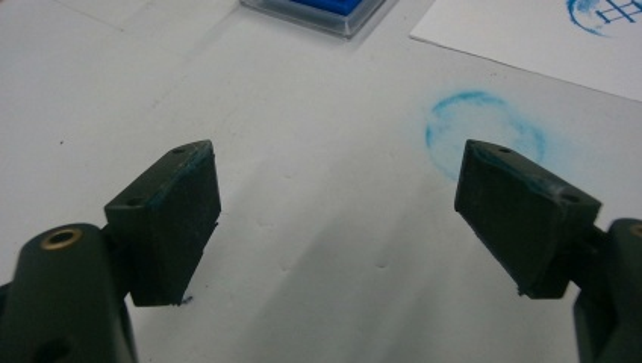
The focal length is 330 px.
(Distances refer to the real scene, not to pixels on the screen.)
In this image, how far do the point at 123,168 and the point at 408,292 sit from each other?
0.479 ft

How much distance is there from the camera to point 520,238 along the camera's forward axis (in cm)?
7.7

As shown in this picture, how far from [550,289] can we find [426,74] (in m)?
0.115

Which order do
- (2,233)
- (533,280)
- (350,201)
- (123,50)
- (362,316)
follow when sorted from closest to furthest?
(533,280) → (362,316) → (350,201) → (2,233) → (123,50)

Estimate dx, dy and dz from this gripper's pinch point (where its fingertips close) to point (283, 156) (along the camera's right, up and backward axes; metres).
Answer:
(-0.022, 0.007, -0.043)

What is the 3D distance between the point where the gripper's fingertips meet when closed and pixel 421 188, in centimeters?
4.3

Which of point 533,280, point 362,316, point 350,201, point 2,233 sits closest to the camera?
point 533,280

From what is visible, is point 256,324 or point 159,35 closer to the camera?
point 256,324

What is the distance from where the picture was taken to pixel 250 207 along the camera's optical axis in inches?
5.53

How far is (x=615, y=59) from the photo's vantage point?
0.144 meters

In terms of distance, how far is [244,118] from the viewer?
0.544 ft

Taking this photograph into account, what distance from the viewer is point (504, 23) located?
0.545 ft

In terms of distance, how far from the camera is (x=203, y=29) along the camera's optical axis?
0.210 meters

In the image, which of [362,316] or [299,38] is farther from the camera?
[299,38]

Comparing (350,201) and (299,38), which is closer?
(350,201)

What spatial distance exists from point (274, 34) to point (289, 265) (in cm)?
13.9

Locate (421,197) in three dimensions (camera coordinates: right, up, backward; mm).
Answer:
(40, -6, -129)

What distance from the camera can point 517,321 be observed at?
0.341ft

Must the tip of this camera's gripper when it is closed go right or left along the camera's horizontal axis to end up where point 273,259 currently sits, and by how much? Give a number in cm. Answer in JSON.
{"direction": "left", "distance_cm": 2.3}

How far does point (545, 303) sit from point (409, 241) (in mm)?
46

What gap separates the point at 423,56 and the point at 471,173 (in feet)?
0.312

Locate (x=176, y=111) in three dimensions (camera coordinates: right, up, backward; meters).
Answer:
(-0.078, 0.038, -0.177)

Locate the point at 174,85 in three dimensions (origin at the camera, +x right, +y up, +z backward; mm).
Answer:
(-84, 56, -188)

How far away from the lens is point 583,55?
0.148m

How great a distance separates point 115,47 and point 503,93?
235 millimetres

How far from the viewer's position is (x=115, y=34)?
8.89 inches

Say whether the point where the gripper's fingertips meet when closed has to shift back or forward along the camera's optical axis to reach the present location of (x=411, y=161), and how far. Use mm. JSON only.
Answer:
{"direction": "forward", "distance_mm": 30}
